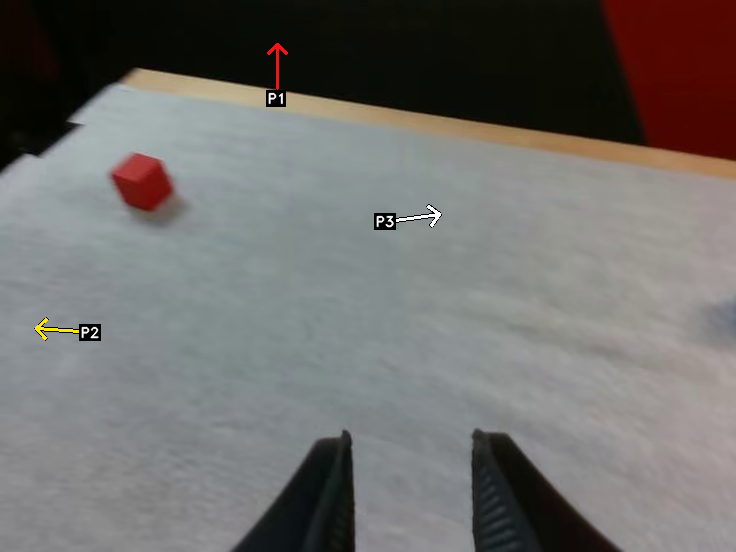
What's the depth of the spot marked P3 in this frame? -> I'd estimate 25.4 inches.
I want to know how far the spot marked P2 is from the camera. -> 24.5 inches.
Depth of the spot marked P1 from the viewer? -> The spot marked P1 sits about 43.7 inches away.
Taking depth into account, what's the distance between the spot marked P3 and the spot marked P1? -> About 23.6 inches apart.
